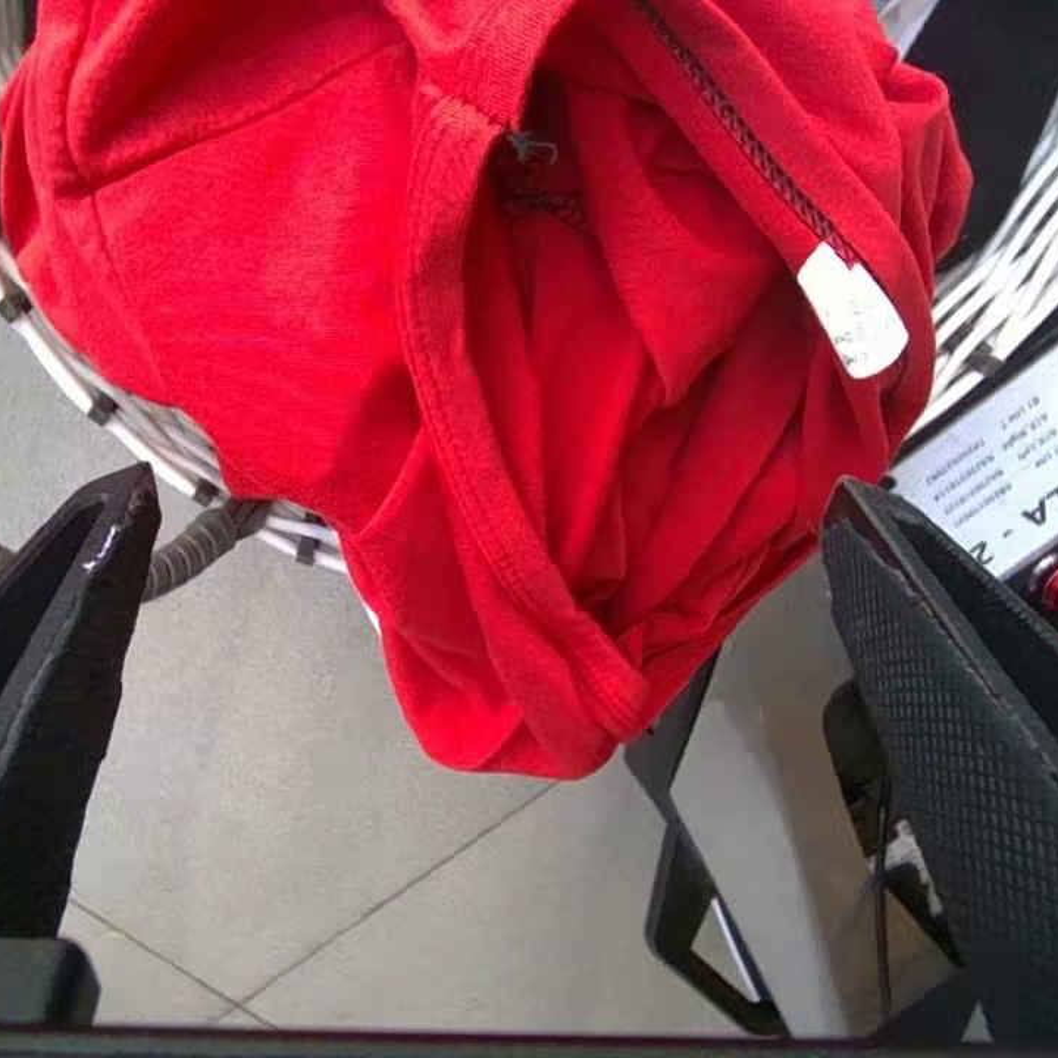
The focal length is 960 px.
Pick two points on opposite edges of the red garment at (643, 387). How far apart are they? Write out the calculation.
Actual span ≈ 18.8 cm
Endpoints: (128, 387), (926, 387)
Apparent span = 926 − 128 = 798 px
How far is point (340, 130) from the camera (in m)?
0.188
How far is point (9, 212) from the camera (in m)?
0.240
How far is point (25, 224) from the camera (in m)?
0.238
